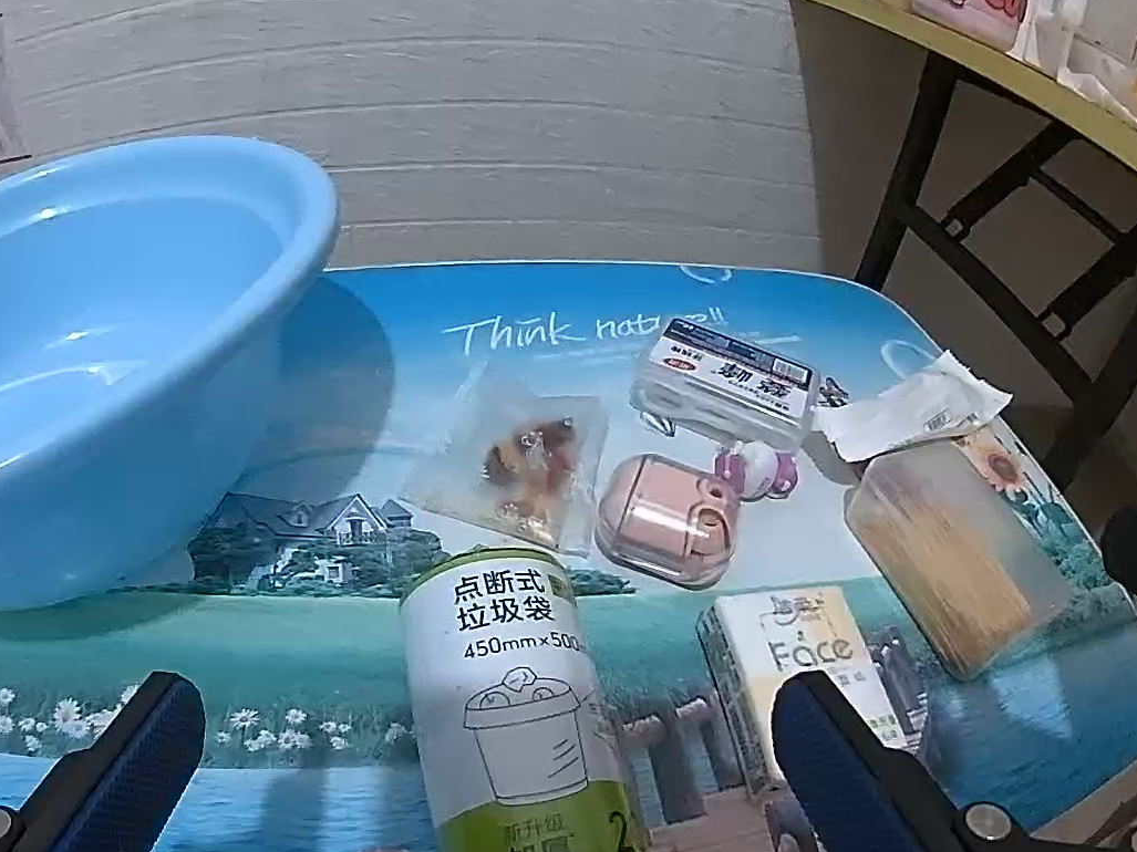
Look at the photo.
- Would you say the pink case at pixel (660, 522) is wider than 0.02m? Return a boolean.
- True
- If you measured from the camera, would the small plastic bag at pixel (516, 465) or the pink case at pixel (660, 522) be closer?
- The pink case.
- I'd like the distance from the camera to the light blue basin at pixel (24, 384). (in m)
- Around 0.286m.
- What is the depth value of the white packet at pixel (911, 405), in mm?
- Around 284mm.
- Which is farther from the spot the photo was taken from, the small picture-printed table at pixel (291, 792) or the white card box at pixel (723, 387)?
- The white card box.
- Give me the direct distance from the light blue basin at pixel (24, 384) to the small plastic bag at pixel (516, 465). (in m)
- Around 0.252m.
